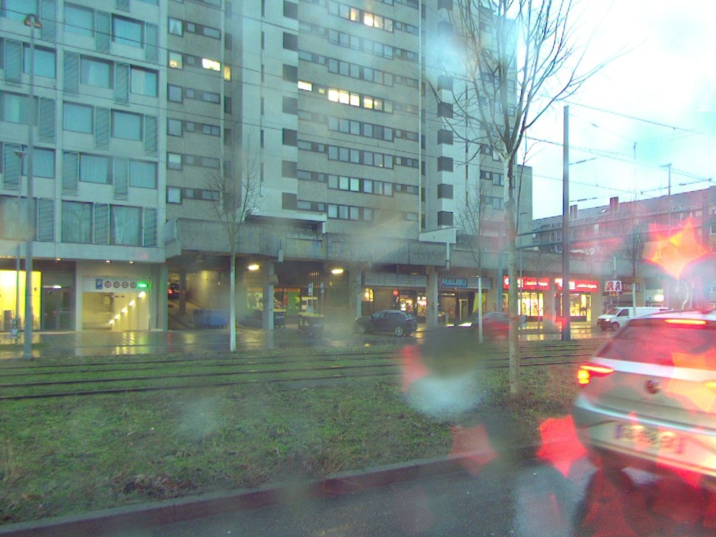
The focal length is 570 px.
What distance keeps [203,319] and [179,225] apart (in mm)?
7818

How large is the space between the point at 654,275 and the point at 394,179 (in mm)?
29443

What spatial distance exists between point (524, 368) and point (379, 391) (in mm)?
4138

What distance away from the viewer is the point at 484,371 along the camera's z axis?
10748 mm

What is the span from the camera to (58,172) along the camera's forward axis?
33177 millimetres

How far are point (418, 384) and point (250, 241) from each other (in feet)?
92.5

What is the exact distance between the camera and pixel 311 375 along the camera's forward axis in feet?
33.0

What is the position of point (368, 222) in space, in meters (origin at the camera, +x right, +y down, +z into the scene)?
(1.06, -4.47, 58.27)

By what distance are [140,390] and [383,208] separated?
52.6 m

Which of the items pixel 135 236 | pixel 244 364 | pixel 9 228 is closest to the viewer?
pixel 244 364

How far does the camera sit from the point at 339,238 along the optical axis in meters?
41.3

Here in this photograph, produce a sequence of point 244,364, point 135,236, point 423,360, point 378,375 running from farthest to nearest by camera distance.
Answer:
point 135,236 → point 423,360 → point 244,364 → point 378,375

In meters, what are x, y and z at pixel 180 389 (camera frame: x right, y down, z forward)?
(-2.52, 1.64, 8.01)

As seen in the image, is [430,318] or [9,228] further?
[430,318]

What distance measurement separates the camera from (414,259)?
4509cm

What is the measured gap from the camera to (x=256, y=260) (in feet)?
137

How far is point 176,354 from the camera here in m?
14.0

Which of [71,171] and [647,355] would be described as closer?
[647,355]

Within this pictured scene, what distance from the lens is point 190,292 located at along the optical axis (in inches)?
2238

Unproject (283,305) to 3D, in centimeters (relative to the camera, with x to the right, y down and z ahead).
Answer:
(-536, 256, 4078)

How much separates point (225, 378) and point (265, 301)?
30.6 m

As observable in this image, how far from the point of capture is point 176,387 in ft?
26.5

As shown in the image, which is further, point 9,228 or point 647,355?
point 9,228
